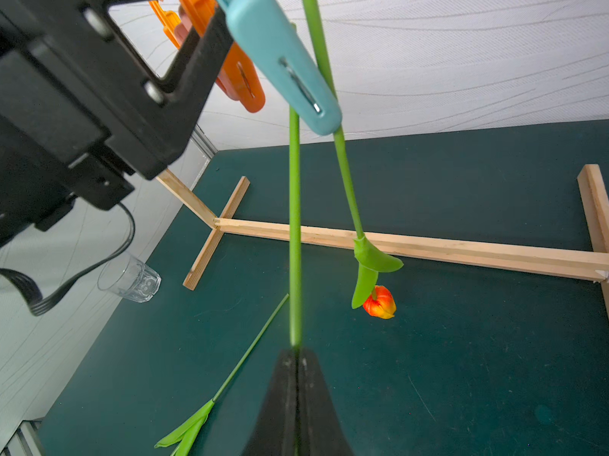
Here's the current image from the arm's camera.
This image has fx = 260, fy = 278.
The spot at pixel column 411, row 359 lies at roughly 32.1 cm from the camera.
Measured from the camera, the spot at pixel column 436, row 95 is 47.0 cm away.
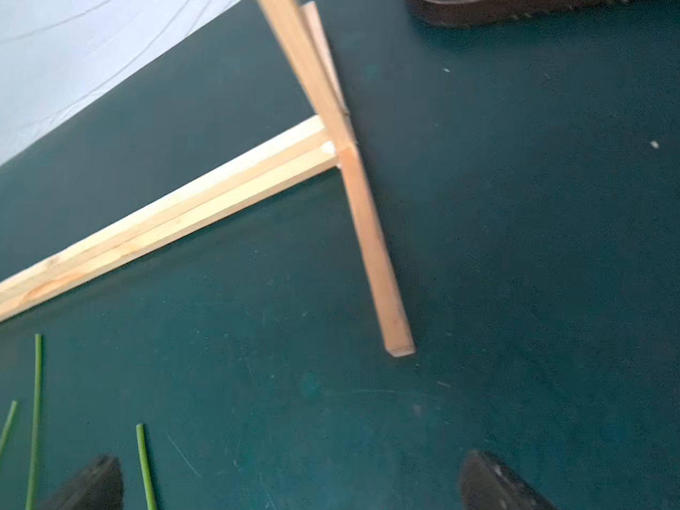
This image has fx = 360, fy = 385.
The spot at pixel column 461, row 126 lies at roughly 25.5 cm from the camera.
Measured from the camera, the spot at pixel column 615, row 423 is 17.7 cm away.
